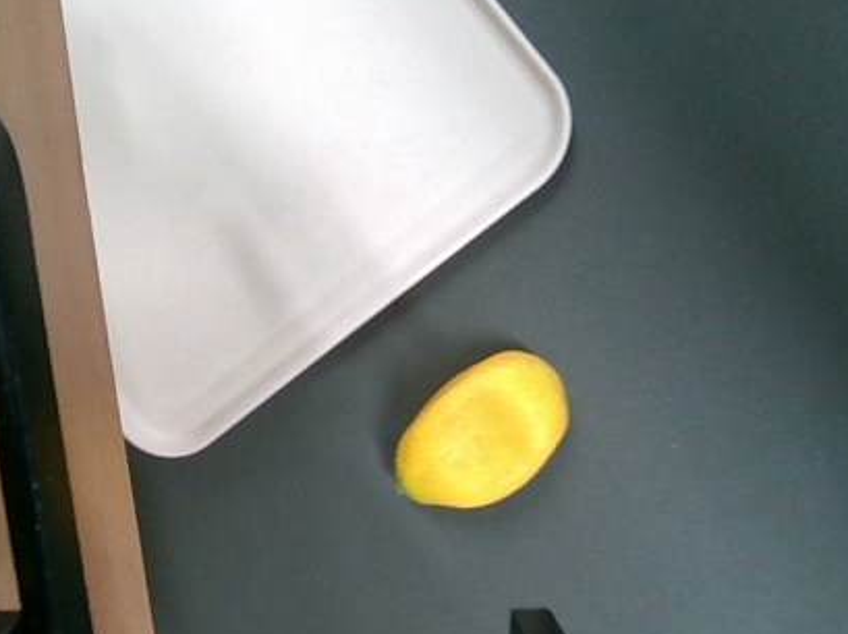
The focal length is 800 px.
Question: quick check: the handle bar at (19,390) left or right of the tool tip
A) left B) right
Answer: A) left

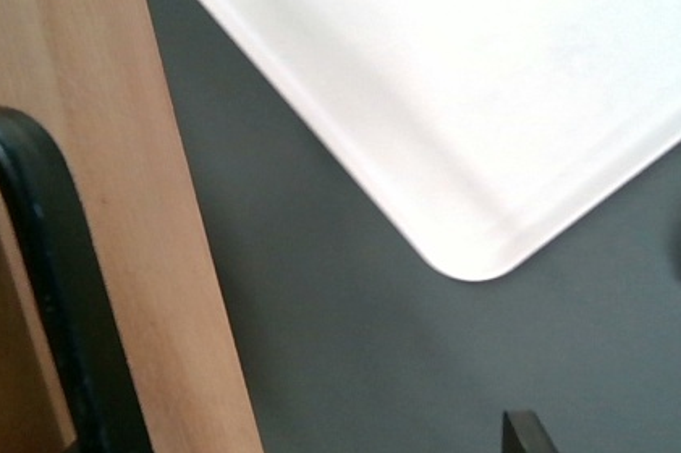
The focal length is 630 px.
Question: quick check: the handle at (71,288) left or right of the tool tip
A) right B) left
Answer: B) left

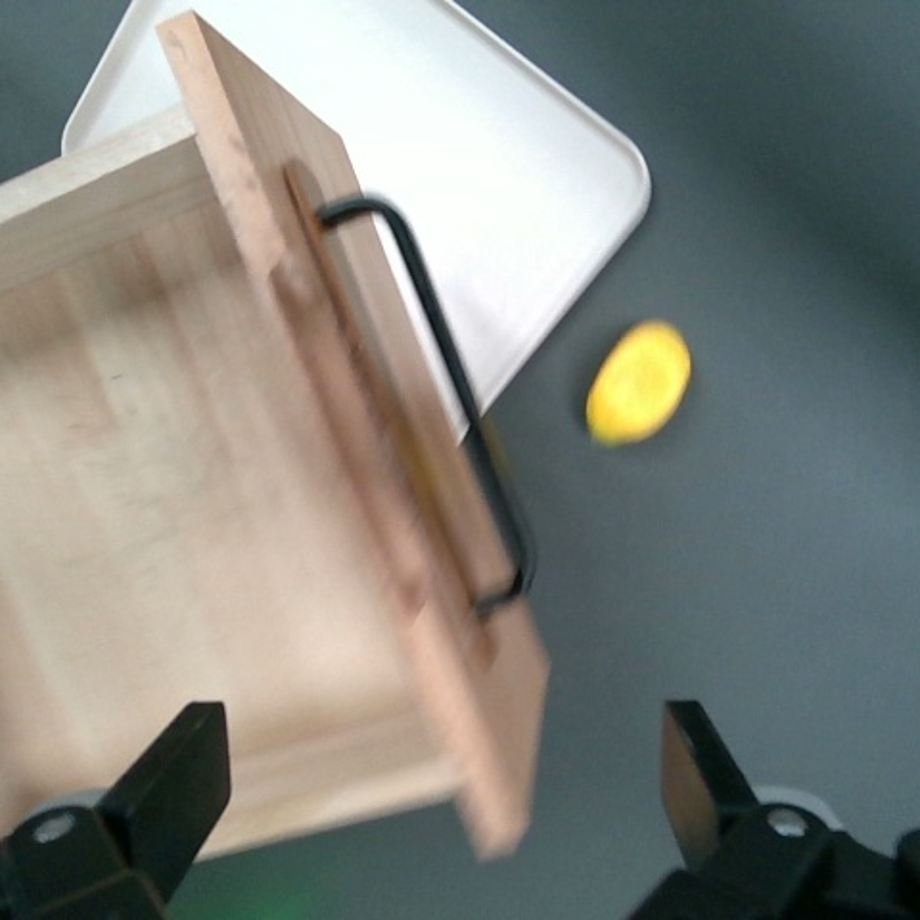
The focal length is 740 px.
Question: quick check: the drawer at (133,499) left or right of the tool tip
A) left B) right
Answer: A) left

